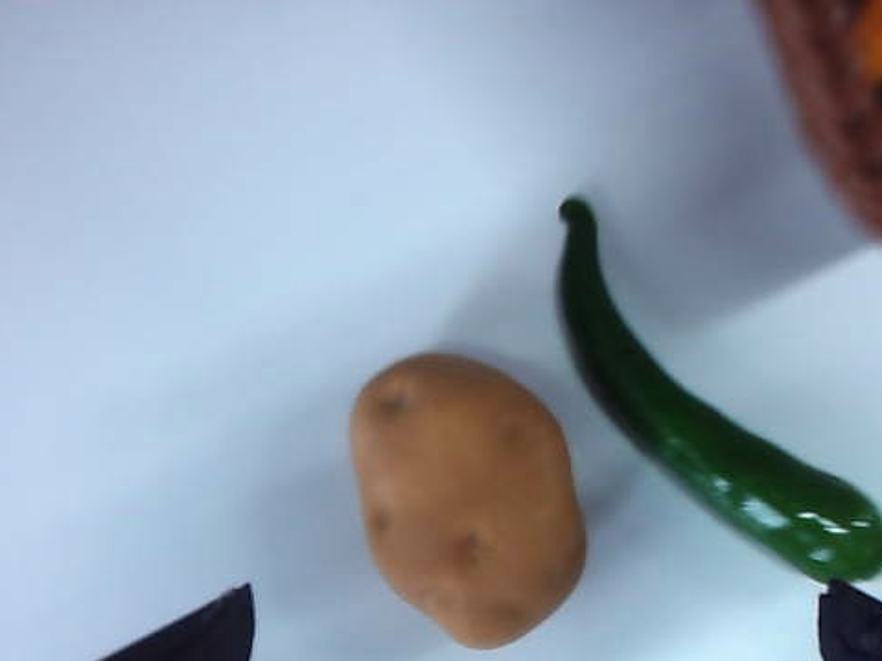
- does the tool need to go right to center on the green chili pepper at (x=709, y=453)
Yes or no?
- yes
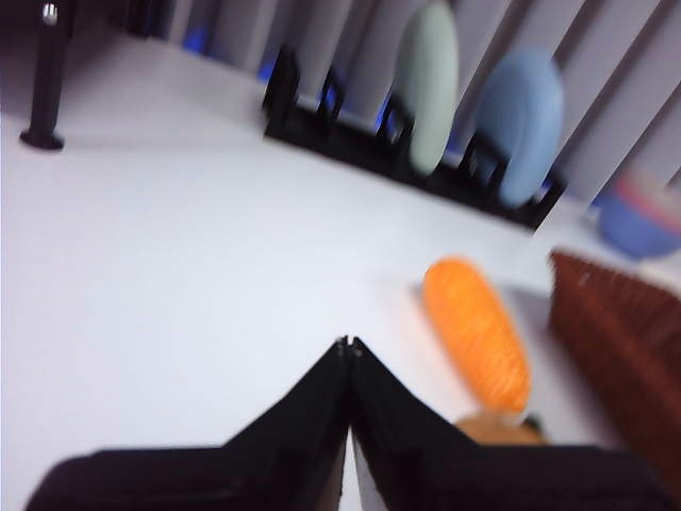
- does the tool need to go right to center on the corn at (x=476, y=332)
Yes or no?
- yes
